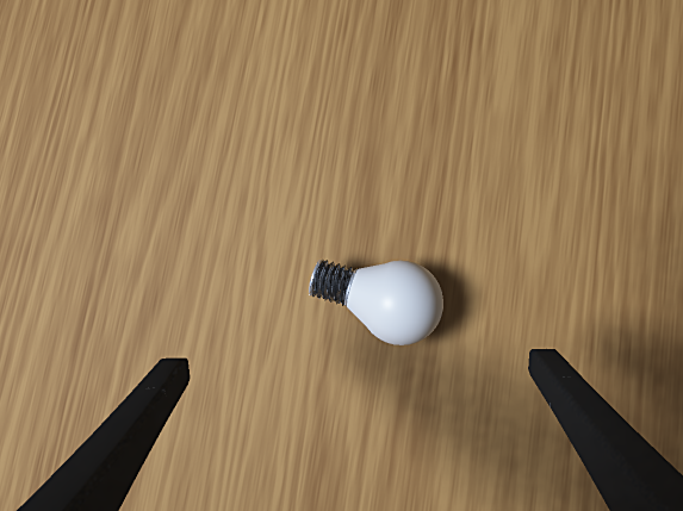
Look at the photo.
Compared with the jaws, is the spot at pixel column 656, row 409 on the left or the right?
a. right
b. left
a
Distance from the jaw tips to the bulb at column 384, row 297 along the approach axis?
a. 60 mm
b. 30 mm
b
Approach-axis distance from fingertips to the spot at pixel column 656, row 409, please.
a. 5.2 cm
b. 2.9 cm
b
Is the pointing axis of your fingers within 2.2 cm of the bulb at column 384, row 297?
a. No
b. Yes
b
